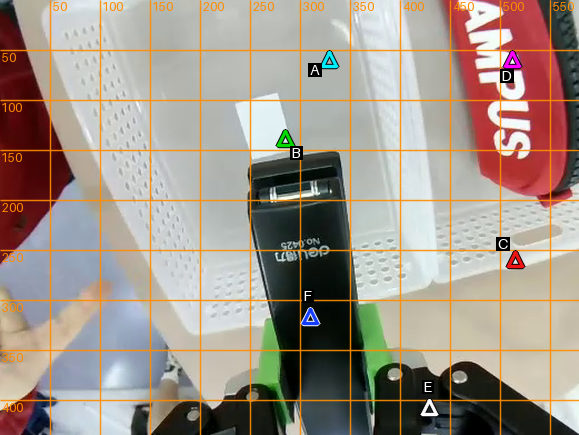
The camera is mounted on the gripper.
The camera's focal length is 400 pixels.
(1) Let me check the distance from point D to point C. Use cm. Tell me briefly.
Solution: Estimated: 16.2 cm.
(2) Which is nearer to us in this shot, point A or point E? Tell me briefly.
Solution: That would be point E.
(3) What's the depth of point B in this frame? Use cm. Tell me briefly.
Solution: I'd say 32.4 cm.
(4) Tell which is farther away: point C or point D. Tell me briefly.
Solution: Point C is deeper.
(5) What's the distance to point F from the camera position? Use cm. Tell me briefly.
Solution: Roughly 11.8 cm from the viewpoint.
